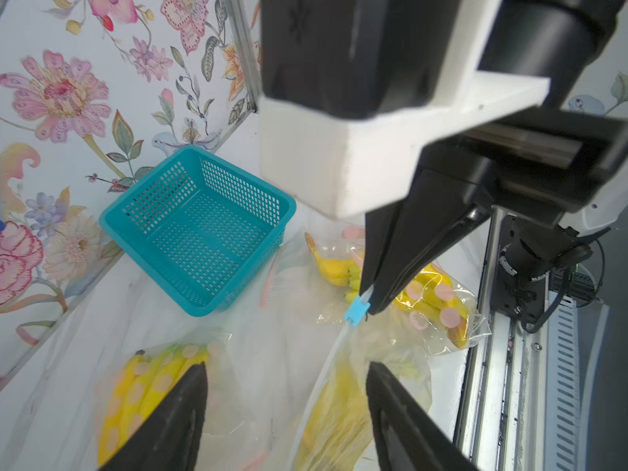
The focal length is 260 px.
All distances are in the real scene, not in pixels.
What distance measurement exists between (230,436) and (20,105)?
0.587m

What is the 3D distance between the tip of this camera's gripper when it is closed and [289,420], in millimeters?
375

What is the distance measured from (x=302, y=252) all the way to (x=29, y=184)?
0.500 meters

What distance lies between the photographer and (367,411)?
387 millimetres

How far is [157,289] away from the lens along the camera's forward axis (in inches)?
20.67

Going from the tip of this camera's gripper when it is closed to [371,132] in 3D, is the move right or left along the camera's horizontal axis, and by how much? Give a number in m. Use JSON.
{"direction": "right", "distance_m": 0.020}

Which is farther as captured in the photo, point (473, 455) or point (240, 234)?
point (240, 234)

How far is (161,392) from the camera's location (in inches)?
13.82

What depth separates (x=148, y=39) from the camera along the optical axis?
0.520 metres

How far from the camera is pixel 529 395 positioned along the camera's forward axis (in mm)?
417

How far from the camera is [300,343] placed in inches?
18.14

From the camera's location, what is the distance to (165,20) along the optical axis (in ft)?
1.770

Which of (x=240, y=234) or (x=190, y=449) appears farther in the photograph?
(x=240, y=234)

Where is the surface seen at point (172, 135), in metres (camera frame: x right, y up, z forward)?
(-0.365, 0.240, 0.640)

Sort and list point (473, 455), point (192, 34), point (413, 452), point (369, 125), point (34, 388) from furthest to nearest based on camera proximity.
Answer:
point (192, 34) → point (34, 388) → point (473, 455) → point (413, 452) → point (369, 125)

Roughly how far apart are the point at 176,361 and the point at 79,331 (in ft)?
0.899

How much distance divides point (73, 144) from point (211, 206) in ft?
0.930

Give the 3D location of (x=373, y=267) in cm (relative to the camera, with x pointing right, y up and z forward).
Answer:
(2.8, -1.4, 13.2)

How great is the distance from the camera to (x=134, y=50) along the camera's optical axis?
502 mm

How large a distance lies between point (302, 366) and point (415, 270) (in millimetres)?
367

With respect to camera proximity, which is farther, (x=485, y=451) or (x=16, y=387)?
(x=16, y=387)

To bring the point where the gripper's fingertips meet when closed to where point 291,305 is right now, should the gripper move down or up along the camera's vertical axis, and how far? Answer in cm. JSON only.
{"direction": "down", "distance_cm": 7.5}

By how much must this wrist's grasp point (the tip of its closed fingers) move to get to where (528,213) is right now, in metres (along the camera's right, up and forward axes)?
(0.099, 0.057, 0.025)

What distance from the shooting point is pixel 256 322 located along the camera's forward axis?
48.2 cm

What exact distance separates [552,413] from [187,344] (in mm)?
542

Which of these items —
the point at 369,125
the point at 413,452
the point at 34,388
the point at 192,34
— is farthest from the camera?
the point at 192,34

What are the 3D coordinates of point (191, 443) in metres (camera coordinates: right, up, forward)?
(-0.039, -0.062, 0.081)
